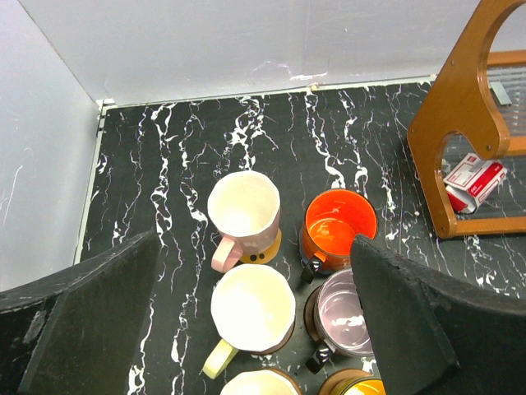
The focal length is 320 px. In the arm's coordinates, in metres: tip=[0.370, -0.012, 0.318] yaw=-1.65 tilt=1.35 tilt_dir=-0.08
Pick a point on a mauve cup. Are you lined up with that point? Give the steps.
Mauve cup: pixel (339, 314)
Where the gripper would land, going straight down: (262, 307)
Offset right in the picture: about 0.095 m
Offset up in the picture: about 0.006 m (measured in the arm's xy plane; from this camera angle, the point appears below the landing spot)
Picture right, in the arm's axes = (cos(yaw), sin(yaw)) = (cos(-1.65), sin(-1.65)) = (-0.079, -0.997)
Picture up, in the arm's axes = (-sin(yaw), cos(yaw)) = (0.997, -0.079)
Move = offset right * picture right + offset up * picture up = 0.095 * (-0.079, -0.997) + 0.006 * (0.997, -0.079) = (-0.002, -0.095) m
Target = tip + move = (0.370, -0.012) + (-0.002, -0.095) = (0.368, -0.107) m
Length of the move = sqrt((-0.002)^2 + (-0.095)^2) = 0.095 m
Lined up (within 0.02 m)? 0.095 >= 0.02, so no
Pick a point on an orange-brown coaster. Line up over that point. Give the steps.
Orange-brown coaster: pixel (342, 374)
Where the gripper would land, going straight down: (262, 307)
Offset right in the picture: about 0.093 m
Offset up in the picture: about -0.062 m
Picture right, in the arm's axes = (cos(yaw), sin(yaw)) = (cos(-1.65), sin(-1.65)) = (-0.079, -0.997)
Picture up, in the arm's axes = (-sin(yaw), cos(yaw)) = (0.997, -0.079)
Move = offset right * picture right + offset up * picture up = 0.093 * (-0.079, -0.997) + (-0.062) * (0.997, -0.079) = (-0.069, -0.088) m
Target = tip + move = (0.370, -0.012) + (-0.069, -0.088) = (0.301, -0.100) m
Length of the move = sqrt((-0.069)^2 + (-0.088)^2) = 0.112 m
Lined up before moving (within 0.02 m)? 0.112 >= 0.02, so no
